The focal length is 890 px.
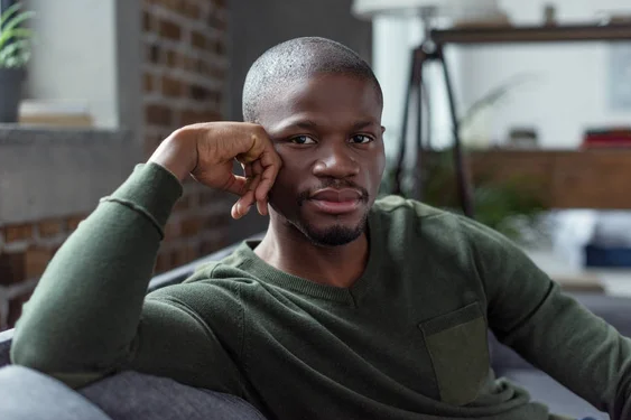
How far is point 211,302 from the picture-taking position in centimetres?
117

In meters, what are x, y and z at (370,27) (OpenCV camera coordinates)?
(0.22, -0.72, 3.48)

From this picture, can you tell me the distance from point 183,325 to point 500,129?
7.28m

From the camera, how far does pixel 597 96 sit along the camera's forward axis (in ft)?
26.0

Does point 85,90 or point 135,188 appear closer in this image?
point 135,188

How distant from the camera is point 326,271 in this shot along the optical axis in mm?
1293

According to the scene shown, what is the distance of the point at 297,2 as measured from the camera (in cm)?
344

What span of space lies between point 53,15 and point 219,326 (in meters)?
1.47

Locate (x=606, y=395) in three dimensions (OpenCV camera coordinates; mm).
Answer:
(419, 267, 1271)

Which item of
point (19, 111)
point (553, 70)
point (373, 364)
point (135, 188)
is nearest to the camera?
point (135, 188)

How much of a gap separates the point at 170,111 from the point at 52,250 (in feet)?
2.92

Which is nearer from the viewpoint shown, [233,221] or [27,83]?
[27,83]

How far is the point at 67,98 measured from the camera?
2.37m

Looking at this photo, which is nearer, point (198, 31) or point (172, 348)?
point (172, 348)

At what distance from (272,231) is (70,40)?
1.29 m

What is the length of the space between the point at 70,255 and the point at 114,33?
4.86 feet

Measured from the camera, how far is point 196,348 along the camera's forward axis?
110 cm

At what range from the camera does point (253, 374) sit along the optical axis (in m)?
1.18

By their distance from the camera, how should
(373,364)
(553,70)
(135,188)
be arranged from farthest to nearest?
1. (553,70)
2. (373,364)
3. (135,188)

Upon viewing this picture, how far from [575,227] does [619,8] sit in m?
2.53

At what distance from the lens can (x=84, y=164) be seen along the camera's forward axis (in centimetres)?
218

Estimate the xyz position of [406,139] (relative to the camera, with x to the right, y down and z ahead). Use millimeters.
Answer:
(297, -231, 2901)

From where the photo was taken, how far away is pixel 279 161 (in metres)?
1.20
